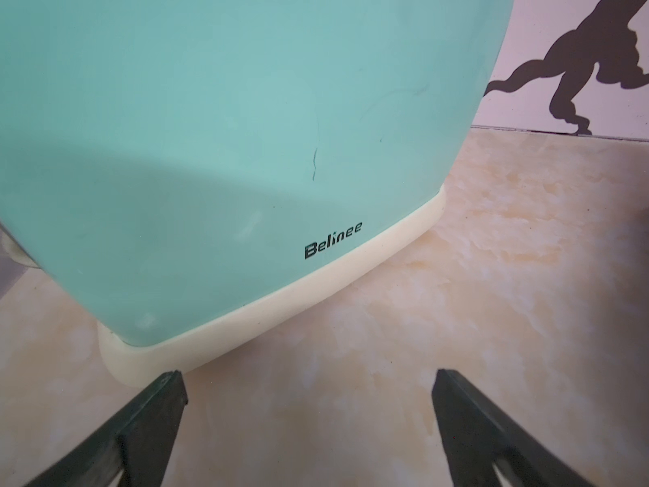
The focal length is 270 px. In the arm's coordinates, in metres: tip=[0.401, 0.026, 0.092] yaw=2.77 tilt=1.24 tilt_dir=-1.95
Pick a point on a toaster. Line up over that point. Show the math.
Toaster: pixel (209, 127)
Going straight down, the gripper lands at: (303, 435)
Error right in the image ~ -0.032 m
Error up in the image ~ 0.054 m
Image right, in the arm's axes = (cos(yaw), sin(yaw)) = (cos(2.77), sin(2.77)) = (-0.932, 0.363)
Image up, in the arm's axes = (-sin(yaw), cos(yaw)) = (-0.363, -0.932)
Move = error right * image right + error up * image up = -0.032 * (-0.932, 0.363) + 0.054 * (-0.363, -0.932) = (0.010, -0.062) m
New position = tip + move = (0.401, 0.026) + (0.010, -0.062) = (0.411, -0.036) m
Distance to move = sqrt(0.010**2 + (-0.062)**2) = 0.063 m
Lined up before the move (within 0.02 m)? 0.063 >= 0.02, so no
